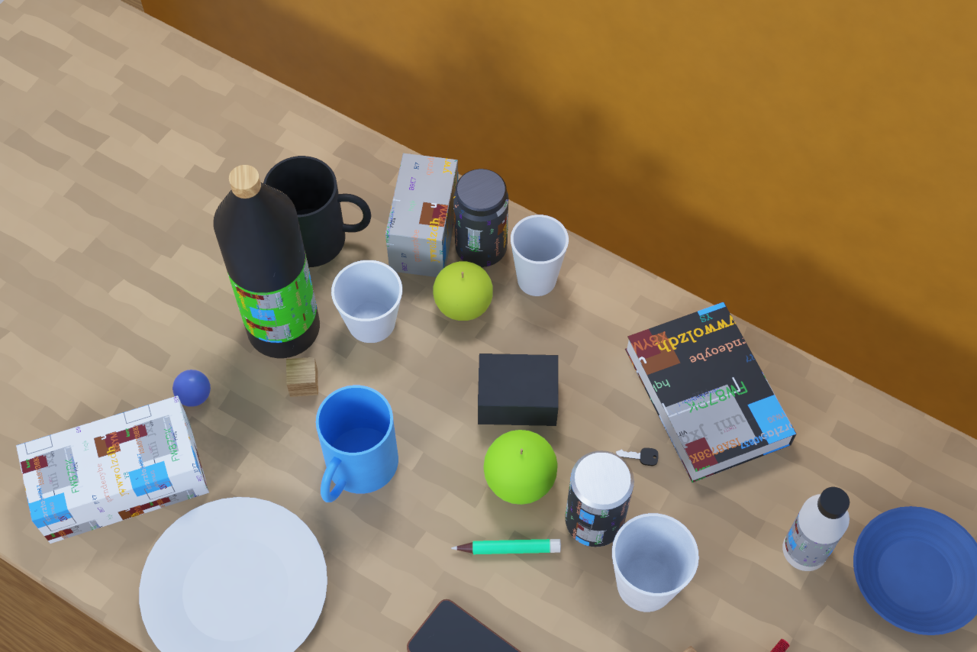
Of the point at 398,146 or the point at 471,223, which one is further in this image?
the point at 398,146

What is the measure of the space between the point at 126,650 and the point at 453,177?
1.180 meters

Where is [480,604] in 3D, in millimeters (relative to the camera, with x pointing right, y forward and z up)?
(-9, 1493, -301)

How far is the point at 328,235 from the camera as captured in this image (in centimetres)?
165.4

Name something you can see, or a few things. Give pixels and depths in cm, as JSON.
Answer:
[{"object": "block", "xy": [301, 376], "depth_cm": 158.7}]

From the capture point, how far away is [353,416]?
155.9 centimetres

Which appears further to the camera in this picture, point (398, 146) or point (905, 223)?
point (398, 146)

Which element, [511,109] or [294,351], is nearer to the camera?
[294,351]

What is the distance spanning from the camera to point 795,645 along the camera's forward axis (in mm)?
1472

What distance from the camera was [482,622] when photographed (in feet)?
4.867

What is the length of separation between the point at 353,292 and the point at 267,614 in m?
0.393

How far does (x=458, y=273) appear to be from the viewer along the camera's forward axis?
1.617m

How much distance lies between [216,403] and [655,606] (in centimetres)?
55.5

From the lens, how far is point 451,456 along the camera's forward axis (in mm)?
1576

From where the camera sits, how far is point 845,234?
1.688m

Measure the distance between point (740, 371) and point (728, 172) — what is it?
275mm

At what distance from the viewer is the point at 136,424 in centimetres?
151.5

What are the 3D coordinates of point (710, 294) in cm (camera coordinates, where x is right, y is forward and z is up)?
(31.6, 196.6, 4.5)
